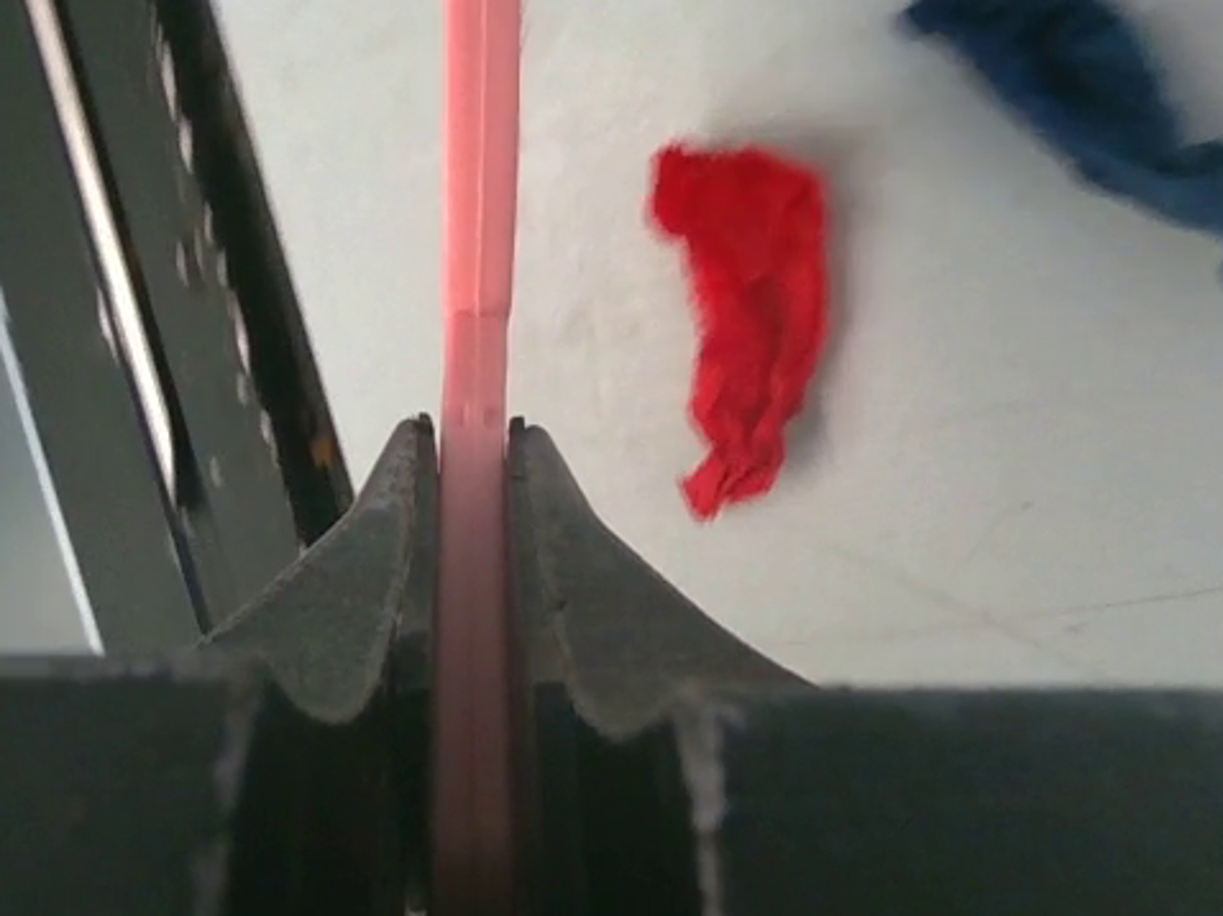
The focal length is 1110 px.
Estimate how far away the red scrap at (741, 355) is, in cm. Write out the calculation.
Real size ~ 10.6 cm
Endpoints: (736, 150), (746, 498)
Apparent size = sqrt((746 - 736)**2 + (498 - 150)**2) = 348 px
Distance from the camera = focal length * real size / apparent size = 1110 * 10.6 / 348 = 33.8 cm
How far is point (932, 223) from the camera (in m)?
0.314
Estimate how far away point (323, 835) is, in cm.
3.9
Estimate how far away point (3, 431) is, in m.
0.482
